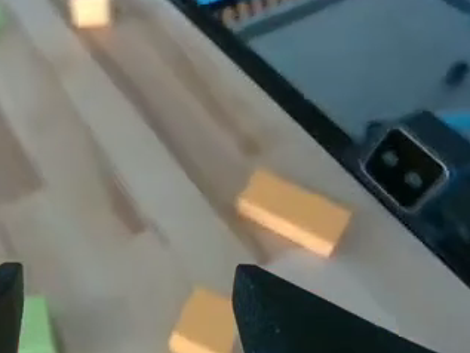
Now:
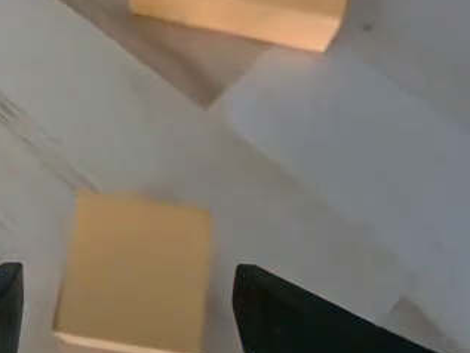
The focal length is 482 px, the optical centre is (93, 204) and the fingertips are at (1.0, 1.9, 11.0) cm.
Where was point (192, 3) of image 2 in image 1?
[266, 218]
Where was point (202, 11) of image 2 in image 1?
[271, 222]
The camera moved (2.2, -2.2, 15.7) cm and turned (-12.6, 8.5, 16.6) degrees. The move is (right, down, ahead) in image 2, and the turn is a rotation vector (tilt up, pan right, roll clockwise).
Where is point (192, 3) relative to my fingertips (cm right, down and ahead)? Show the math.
In image 1: (266, 218)
Lens distortion: small
With the camera's turn undone = (266, 218) rotated by (12.6, -8.5, -16.6) degrees = (175, 74)
Shift in y = 74 - 3 = 71 px
Pixels from centre = 74 - 204 = -130 px
Depth = (focal length · move down - pixels from centre · move ahead) / shift = (482 · (-2.2) - (-130) · 15.7) / 71 = (-1060.4 - (-2041)) / 71 = 980.6 / 71 = 13.8 cm
Right of the camera = (x - centre x) · depth / focal length = (192 - 93) · 13.8 / 482 = 2.8 cm
Down from the camera = (y - centre y) · depth / focal length = (3 - 204) · 13.8 / 482 = -5.8 cm
From the fingertips = (right, down, depth) - fingertips = (2.8, -5.8, 13.8) - (1.0, 1.9, 11.0) = (1.8, -7.7, 2.8) cm
Between the fingers? no
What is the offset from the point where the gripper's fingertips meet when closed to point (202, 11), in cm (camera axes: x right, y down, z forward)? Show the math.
In image 1: (271, 222)
Lens distortion: small
With the camera's turn undone = (271, 222) rotated by (12.6, -8.5, -16.6) degrees = (180, 77)
Shift in y = 77 - 11 = 66 px
Pixels from centre = 77 - 204 = -127 px
Depth = (focal length · move down - pixels from centre · move ahead) / shift = (482 · (-2.2) - (-127) · 15.7) / 66 = (-1060.4 - (-1993.9)) / 66 = 933.5 / 66 = 14.1 cm
Right of the camera = (x - centre x) · depth / focal length = (202 - 93) · 14.1 / 482 = 3.2 cm
Down from the camera = (y - centre y) · depth / focal length = (11 - 204) · 14.1 / 482 = -5.6 cm
From the fingertips = (right, down, depth) - fingertips = (3.2, -5.6, 14.1) - (1.0, 1.9, 11.0) = (2.2, -7.5, 3.1) cm
Between the fingers? no
